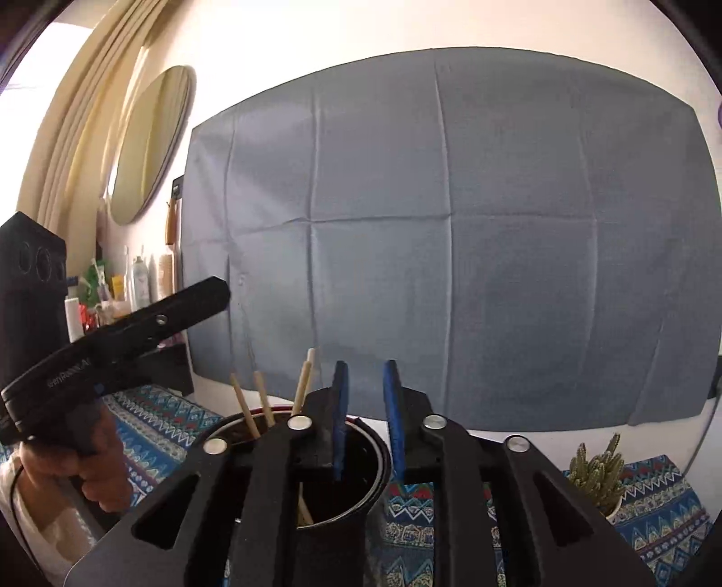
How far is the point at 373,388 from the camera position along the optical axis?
0.41 m

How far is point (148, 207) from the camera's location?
609 millimetres

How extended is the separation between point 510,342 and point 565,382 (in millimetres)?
111

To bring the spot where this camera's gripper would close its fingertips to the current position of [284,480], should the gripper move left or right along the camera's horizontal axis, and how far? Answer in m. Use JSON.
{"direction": "left", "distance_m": 0.019}

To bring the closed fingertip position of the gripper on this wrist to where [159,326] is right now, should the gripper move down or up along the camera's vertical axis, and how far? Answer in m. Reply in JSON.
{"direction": "up", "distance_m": 0.024}

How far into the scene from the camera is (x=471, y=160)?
1.037 feet

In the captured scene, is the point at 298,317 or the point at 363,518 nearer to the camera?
the point at 363,518

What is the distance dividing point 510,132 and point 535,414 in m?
0.40

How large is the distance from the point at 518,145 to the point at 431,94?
0.15 metres

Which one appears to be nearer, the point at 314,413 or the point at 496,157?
the point at 314,413

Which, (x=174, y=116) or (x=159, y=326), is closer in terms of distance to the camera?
(x=159, y=326)

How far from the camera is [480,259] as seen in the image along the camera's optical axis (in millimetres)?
328

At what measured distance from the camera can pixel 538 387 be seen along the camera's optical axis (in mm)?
316

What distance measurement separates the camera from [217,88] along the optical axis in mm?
471

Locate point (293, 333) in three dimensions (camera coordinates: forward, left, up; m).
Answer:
(0.447, 0.109, -0.054)

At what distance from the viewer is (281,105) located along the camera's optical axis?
0.41 meters

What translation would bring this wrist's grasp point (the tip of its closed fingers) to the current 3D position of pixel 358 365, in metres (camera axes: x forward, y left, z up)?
(0.282, 0.003, -0.062)

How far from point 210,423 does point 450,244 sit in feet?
1.48

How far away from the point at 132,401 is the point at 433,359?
0.57 metres

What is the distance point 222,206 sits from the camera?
48.3 cm

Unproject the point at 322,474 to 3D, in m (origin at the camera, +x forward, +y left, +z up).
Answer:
(0.064, 0.010, -0.047)

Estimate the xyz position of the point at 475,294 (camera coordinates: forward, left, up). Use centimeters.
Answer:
(33.6, -14.8, 0.7)

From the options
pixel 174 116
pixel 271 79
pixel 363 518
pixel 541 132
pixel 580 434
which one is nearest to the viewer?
pixel 363 518

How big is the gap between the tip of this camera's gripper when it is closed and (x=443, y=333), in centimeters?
25.3

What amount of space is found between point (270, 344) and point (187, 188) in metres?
0.43

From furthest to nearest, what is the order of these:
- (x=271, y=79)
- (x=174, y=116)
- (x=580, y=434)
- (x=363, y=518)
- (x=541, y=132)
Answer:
(x=174, y=116), (x=271, y=79), (x=580, y=434), (x=541, y=132), (x=363, y=518)

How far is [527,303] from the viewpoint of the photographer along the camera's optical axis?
12.24 inches
